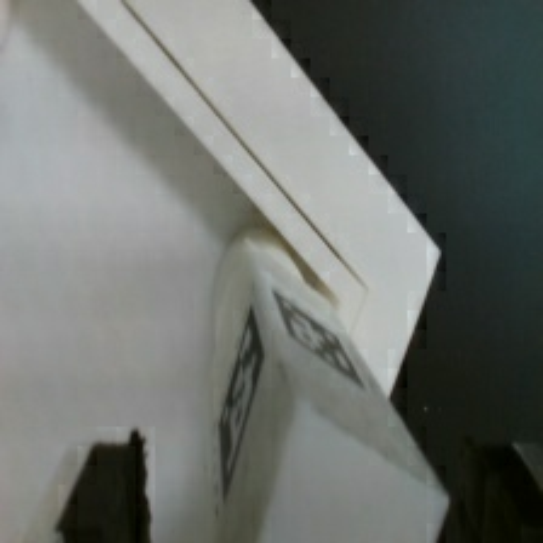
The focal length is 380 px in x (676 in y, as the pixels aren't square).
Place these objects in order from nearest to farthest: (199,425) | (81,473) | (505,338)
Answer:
(81,473), (199,425), (505,338)

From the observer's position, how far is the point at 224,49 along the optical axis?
11.6 cm

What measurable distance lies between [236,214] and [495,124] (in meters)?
0.116

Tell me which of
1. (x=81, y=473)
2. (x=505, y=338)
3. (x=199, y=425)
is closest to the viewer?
(x=81, y=473)

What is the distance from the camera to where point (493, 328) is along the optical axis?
0.180 m

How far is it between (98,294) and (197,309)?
36 mm

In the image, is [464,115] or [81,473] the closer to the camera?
[81,473]

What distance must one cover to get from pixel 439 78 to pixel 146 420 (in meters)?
0.143

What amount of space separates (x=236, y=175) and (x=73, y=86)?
60mm

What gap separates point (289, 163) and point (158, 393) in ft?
0.239

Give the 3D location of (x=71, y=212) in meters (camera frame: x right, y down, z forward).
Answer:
(-0.072, -0.011, 0.136)

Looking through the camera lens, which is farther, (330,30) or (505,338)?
(505,338)

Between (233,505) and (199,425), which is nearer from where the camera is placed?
(233,505)

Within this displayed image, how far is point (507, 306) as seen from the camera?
0.591 feet

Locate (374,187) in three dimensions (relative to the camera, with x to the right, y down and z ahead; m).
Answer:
(0.034, -0.015, 0.131)

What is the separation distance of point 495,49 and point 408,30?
0.135ft

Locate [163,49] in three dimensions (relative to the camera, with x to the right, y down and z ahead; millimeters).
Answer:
(-33, -36, 112)

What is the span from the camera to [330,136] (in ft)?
0.412

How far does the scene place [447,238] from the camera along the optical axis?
0.170 metres

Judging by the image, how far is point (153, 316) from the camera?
5.72 inches

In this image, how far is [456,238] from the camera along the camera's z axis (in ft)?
0.561

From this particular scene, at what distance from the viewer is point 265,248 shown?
13.0cm

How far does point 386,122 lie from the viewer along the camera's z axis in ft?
0.520
